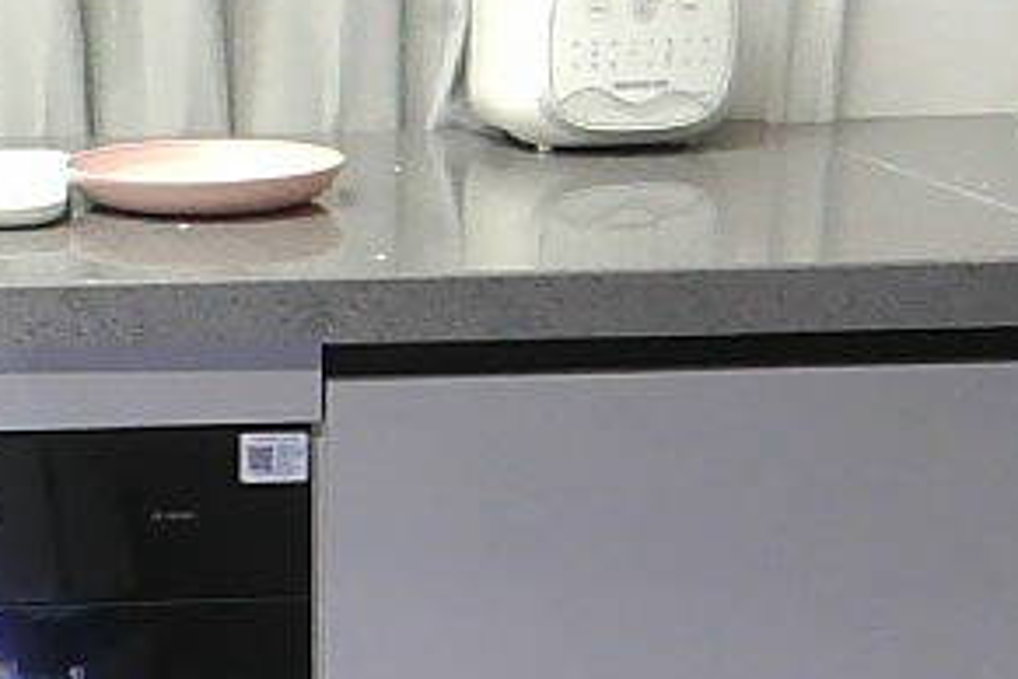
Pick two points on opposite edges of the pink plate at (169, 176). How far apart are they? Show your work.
Physical span ≈ 17.7 cm
Edges: (71, 176), (334, 176)
Apparent span = 334 − 71 = 263 px
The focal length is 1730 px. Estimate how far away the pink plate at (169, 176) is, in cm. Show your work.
Distance from the camera = focal length × physical span / apparent span = 1730 × 17.7 / 263 = 116.4 cm
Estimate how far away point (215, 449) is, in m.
1.02
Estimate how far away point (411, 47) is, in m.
1.58
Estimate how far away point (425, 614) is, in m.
1.06
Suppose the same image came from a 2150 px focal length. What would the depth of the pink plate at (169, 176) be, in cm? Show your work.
Distance from the camera = focal length × physical span / apparent span = 2150 × 17.7 / 263 = 144.7 cm
